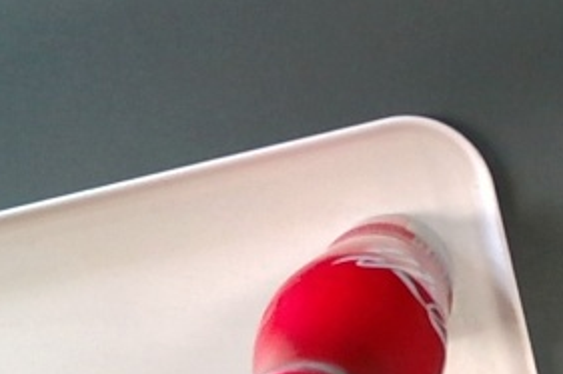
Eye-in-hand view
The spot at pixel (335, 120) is 0.0cm above the table.
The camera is 31.0cm above the table.
